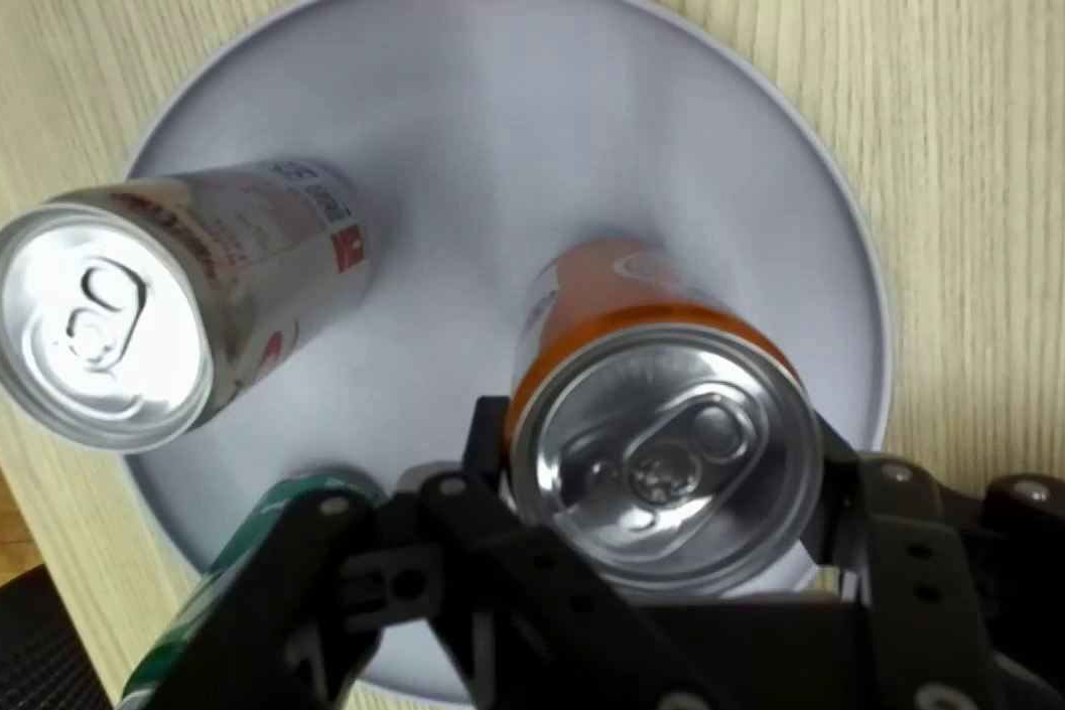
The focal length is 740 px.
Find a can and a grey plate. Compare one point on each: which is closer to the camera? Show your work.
Can: pixel (164, 280), depth ≈ 14.6 cm
Grey plate: pixel (531, 124), depth ≈ 22.7 cm
Comparison: 14.6 < 22.7
Closer: can
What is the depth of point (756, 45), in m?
0.216
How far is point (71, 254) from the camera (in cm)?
14.6
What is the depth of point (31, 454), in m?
0.295
